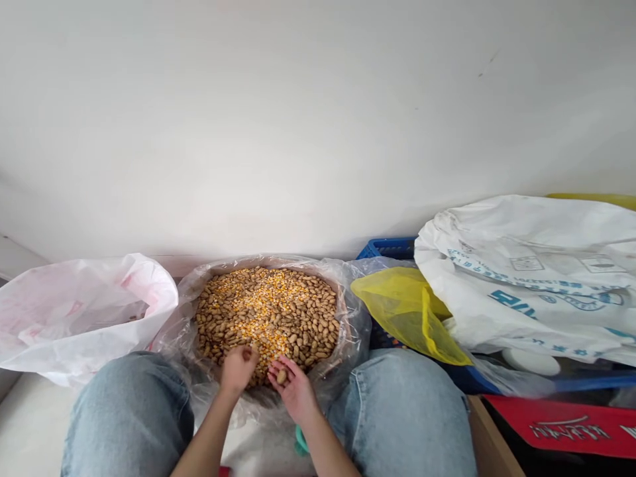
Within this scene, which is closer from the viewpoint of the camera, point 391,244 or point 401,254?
point 391,244

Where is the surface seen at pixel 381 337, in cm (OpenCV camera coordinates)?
(17.5, 39.3, 71.4)

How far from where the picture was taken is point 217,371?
17.01 inches

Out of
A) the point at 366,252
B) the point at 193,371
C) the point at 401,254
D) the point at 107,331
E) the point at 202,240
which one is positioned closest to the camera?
the point at 107,331

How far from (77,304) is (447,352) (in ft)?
3.130

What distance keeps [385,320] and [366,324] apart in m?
0.124

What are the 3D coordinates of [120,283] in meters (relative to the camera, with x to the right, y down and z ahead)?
(-0.611, 0.194, 0.515)

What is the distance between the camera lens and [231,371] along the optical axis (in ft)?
1.233

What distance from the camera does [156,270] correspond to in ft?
1.591

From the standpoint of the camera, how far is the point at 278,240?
69.5 centimetres

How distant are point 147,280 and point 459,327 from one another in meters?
0.749

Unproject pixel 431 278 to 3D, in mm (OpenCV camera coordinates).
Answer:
(228, 113, 537)

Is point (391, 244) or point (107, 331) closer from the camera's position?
point (107, 331)

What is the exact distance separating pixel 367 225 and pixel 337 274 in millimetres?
230

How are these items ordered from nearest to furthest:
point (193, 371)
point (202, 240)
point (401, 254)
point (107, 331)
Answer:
point (107, 331) → point (193, 371) → point (202, 240) → point (401, 254)

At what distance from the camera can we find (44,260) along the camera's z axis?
1.515 ft

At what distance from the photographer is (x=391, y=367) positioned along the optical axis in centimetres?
39.5

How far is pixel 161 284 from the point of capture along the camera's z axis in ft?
1.585

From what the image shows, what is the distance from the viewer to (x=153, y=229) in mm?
530

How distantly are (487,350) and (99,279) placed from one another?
98.7cm

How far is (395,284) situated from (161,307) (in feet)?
1.922

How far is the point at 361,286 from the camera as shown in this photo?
60.1cm

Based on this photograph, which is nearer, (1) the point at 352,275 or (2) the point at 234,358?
(2) the point at 234,358
